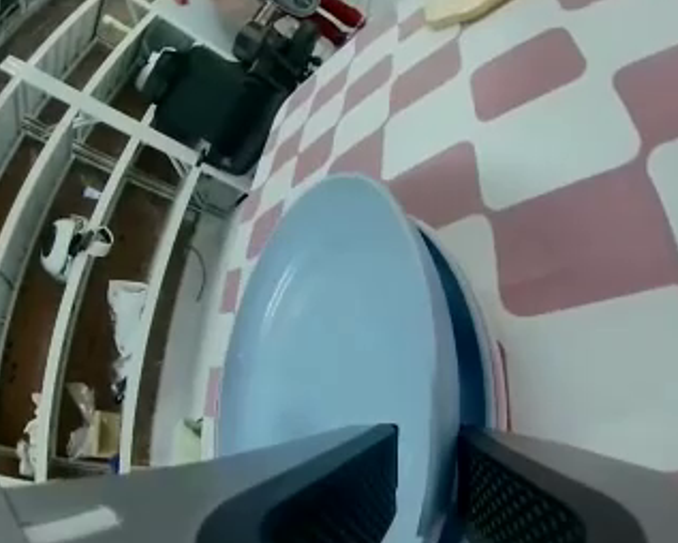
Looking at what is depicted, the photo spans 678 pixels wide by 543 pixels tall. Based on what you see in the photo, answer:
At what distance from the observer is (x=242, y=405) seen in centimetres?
22.5

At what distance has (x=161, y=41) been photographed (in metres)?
2.187

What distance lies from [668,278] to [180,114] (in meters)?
2.322

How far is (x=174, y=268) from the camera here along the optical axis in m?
2.431

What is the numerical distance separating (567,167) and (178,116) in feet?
7.401

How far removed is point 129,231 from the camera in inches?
89.59

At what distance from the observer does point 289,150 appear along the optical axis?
47.6cm

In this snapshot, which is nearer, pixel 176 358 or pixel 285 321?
pixel 285 321

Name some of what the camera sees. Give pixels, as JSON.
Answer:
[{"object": "plate", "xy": [328, 379]}]

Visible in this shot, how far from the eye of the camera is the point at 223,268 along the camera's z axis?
221.1 cm

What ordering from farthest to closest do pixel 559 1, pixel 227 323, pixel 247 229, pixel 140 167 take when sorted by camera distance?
1. pixel 140 167
2. pixel 247 229
3. pixel 227 323
4. pixel 559 1

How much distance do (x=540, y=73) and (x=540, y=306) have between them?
0.162 metres

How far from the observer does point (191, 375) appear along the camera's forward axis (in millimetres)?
2155

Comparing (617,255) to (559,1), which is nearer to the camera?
(617,255)

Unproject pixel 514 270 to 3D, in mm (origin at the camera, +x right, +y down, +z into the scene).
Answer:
(88, -1, 147)

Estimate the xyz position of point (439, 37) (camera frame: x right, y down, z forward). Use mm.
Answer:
(90, -242, 278)

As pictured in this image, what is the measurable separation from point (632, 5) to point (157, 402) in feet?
9.012

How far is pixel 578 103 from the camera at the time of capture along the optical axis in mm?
140
